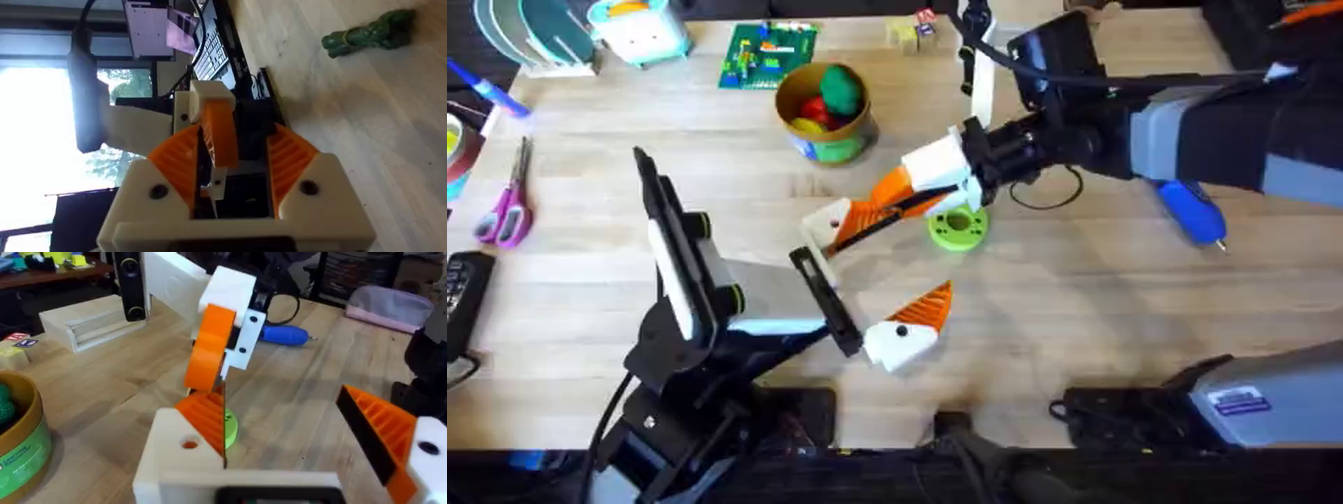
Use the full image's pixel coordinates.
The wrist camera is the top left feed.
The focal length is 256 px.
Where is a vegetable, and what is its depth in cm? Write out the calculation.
Location: (366, 35)
Edge pixels: (326, 50), (414, 23)
Size in pixels = √((414 − 326)² + (50 − 23)²) = 92 px
True size ≈ 9.1 cm
Depth = focal length × true size ÷ size in pixels = 256 × 9.1 ÷ 92 = 25.3 cm
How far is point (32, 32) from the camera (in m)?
2.392
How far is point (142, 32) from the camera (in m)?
1.996
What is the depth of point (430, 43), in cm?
21.3
